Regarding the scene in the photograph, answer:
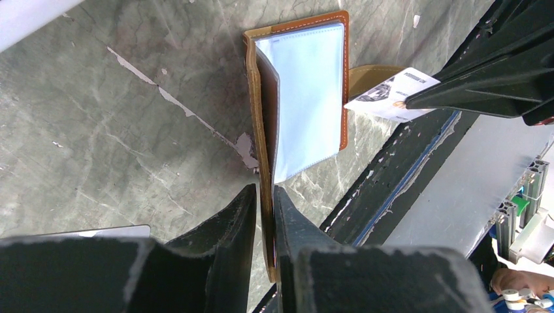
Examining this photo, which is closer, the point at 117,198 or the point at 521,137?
the point at 117,198

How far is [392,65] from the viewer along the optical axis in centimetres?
23.2

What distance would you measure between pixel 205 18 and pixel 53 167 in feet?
0.34

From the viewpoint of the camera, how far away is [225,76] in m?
0.16

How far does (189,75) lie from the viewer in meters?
0.15

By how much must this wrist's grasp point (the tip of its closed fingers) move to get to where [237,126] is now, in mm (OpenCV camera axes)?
(-18, -37, 27)

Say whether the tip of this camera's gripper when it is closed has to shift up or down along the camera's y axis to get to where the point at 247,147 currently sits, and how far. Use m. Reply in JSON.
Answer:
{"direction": "up", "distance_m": 0.024}

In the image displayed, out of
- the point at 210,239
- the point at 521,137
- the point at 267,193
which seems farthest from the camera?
the point at 521,137

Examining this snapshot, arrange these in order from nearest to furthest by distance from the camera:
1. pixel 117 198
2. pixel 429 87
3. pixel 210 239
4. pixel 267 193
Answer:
pixel 210 239 < pixel 267 193 < pixel 117 198 < pixel 429 87

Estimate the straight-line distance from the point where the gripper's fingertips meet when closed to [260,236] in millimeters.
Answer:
94

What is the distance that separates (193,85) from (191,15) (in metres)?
0.03

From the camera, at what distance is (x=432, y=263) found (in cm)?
3.2

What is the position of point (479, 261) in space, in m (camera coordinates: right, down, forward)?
(0.627, 0.318, 0.859)

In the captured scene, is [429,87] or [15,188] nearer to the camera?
[15,188]

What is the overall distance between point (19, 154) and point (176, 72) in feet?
0.25

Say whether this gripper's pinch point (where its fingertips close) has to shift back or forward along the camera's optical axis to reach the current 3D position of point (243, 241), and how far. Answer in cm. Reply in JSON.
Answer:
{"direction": "back", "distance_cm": 5.0}

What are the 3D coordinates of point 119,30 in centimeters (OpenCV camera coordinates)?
(-7.0, -5.7, 12.4)

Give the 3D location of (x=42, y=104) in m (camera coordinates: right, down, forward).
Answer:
(-0.100, -0.023, 0.119)

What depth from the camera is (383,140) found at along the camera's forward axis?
271 millimetres

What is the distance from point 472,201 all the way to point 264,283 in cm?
43.1

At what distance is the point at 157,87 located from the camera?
0.465 ft

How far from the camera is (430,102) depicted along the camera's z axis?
203 mm

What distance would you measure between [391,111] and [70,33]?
0.675 ft

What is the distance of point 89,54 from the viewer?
121mm

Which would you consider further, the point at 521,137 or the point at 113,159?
the point at 521,137

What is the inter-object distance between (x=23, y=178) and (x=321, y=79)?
166 millimetres

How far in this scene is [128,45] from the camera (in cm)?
12.8
